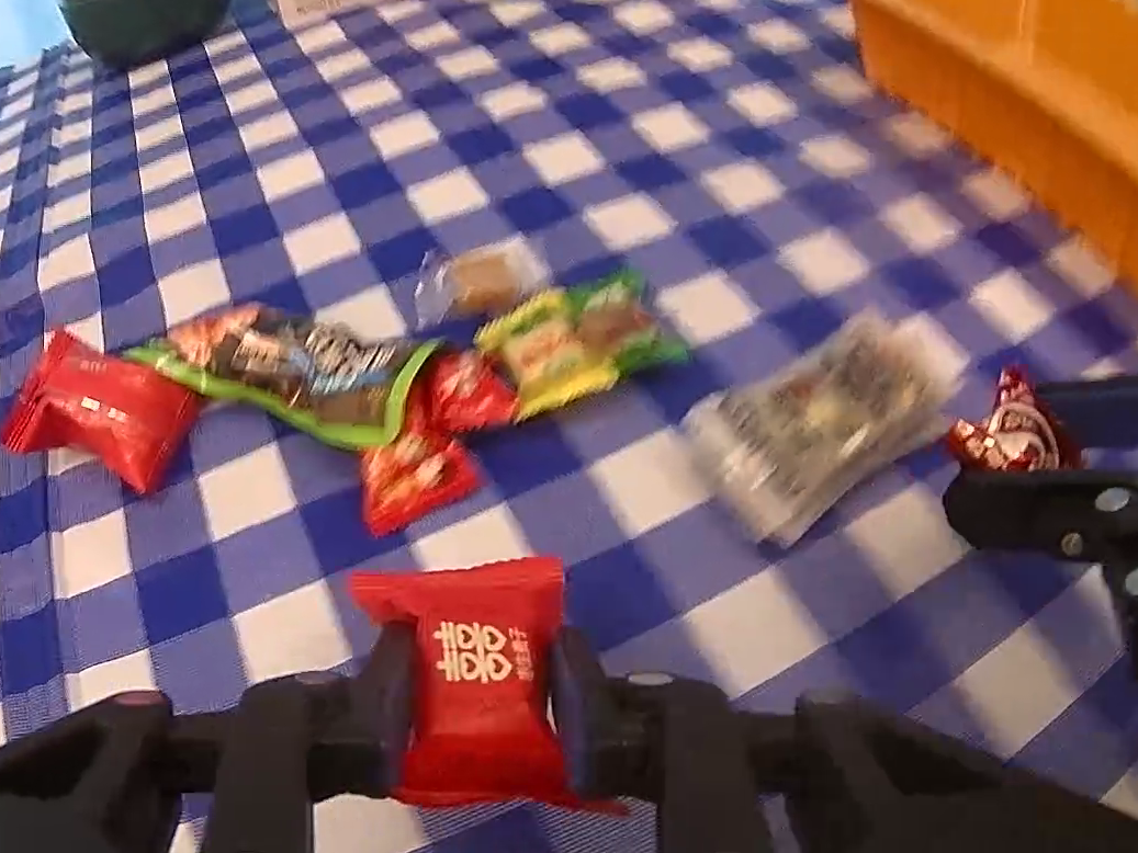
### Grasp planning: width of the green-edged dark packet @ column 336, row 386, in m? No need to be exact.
0.03 metres.

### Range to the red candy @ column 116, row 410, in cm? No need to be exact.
25 centimetres.

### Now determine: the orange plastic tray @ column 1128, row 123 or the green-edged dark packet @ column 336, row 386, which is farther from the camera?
The orange plastic tray.

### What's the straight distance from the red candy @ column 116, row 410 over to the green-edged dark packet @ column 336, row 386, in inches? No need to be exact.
3 inches.

